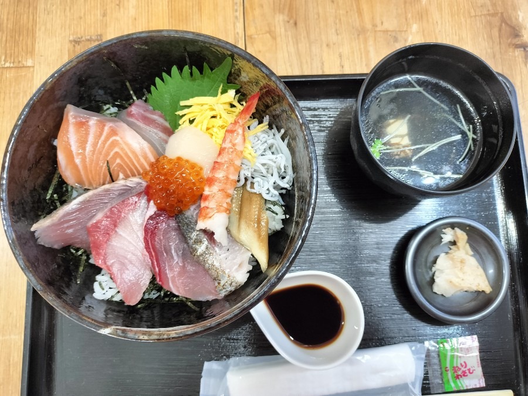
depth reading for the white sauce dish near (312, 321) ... 34.2 cm.
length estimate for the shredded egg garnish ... 5.4 cm.
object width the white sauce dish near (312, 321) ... 7.0 cm.
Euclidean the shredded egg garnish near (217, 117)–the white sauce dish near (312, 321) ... 16.6 cm.
